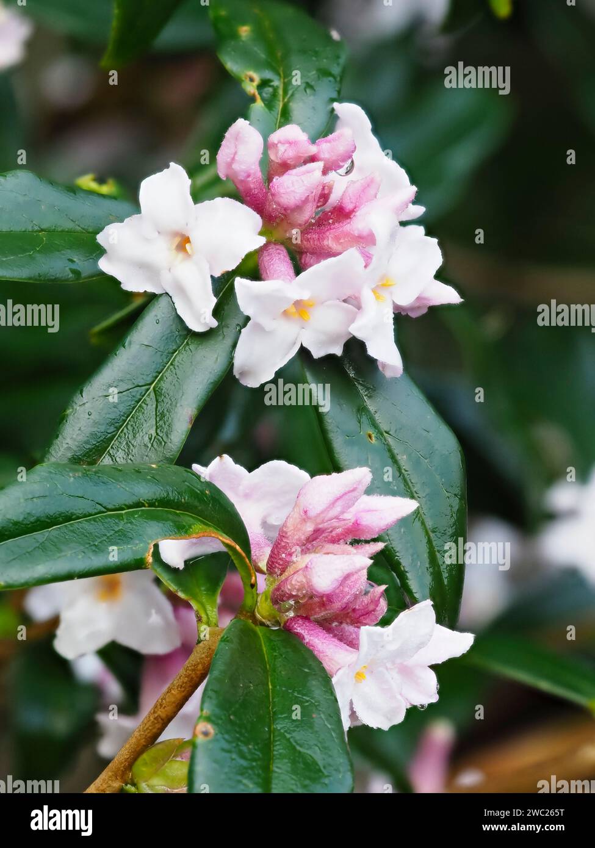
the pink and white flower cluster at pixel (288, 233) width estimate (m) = 0.045
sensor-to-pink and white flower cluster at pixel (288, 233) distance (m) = 0.183
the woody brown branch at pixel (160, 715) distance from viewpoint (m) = 0.164
